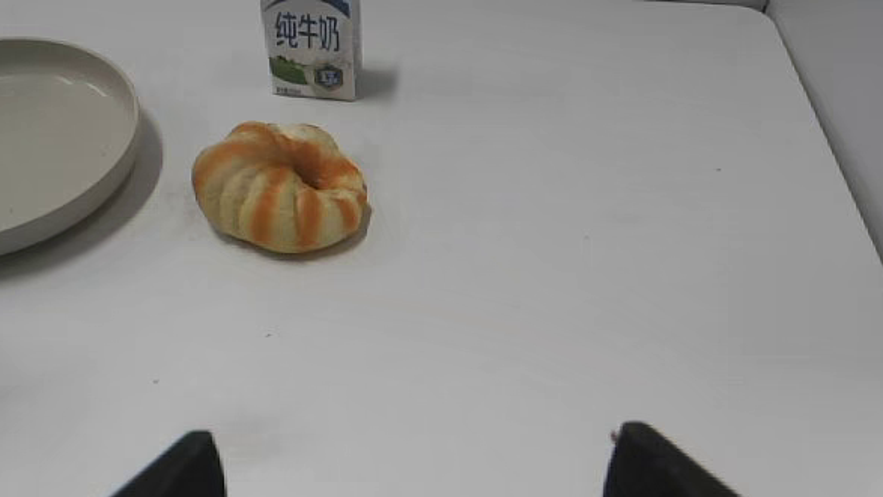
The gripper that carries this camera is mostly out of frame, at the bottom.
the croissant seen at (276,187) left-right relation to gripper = left
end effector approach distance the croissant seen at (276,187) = 30.5cm
